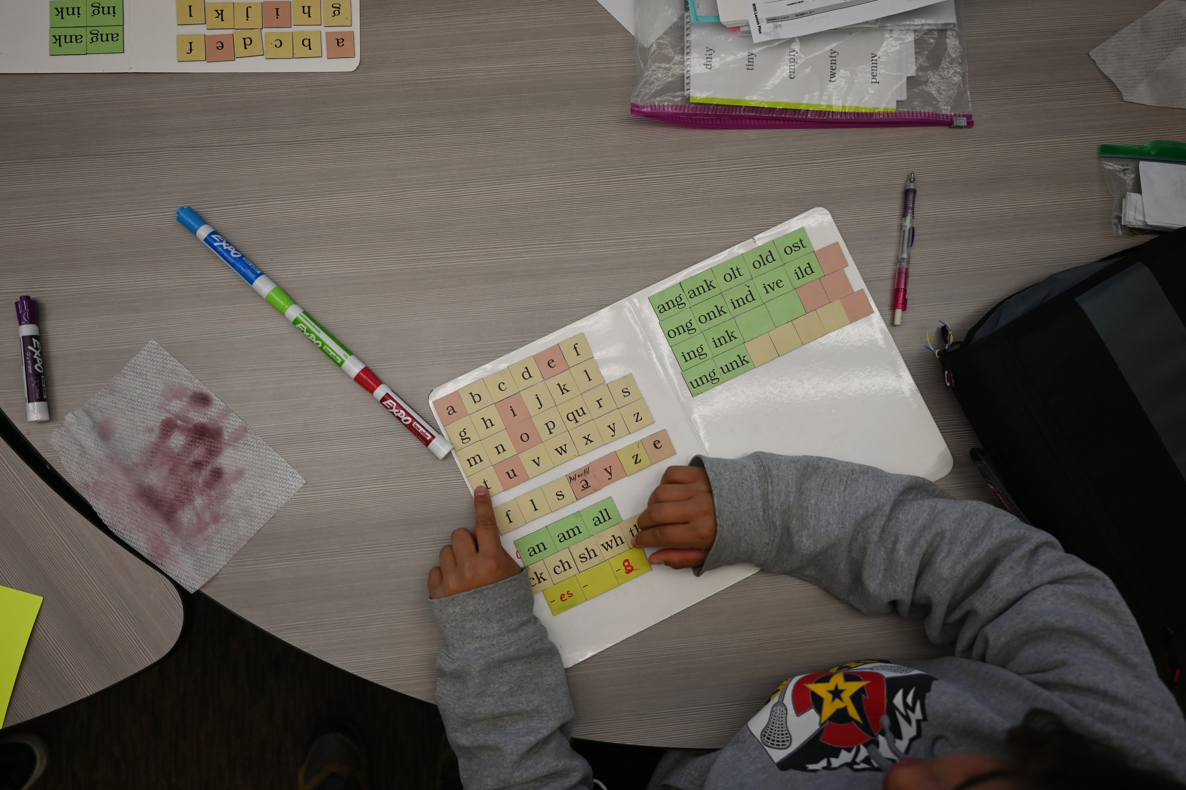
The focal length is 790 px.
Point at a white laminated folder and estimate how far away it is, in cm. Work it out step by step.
Location: (689, 415)
Opposite edges: (501, 518), (871, 308)
Size in the image = sqrt((871 - 501)**2 + (518 - 308)**2) = 425 px
Actual size ~ 40.6 cm
Distance from the camera = focal length * actual size / size in the image = 790 * 40.6 / 425 = 75.5 cm
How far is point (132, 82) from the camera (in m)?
0.768
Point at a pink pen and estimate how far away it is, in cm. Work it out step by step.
Location: (904, 252)
Opposite edges: (896, 326), (912, 173)
Size in the image = sqrt((912 - 896)**2 + (326 - 173)**2) = 154 px
Actual size ~ 14.8 cm
Distance from the camera = focal length * actual size / size in the image = 790 * 14.8 / 154 = 75.9 cm
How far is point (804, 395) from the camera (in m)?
0.753
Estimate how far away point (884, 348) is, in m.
0.759
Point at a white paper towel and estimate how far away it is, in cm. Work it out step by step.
Location: (173, 468)
Opposite edges: (95, 397), (249, 537)
Size in the image = sqrt((249 - 95)**2 + (537 - 397)**2) = 208 px
Actual size ~ 19.4 cm
Distance from the camera = focal length * actual size / size in the image = 790 * 19.4 / 208 = 73.7 cm
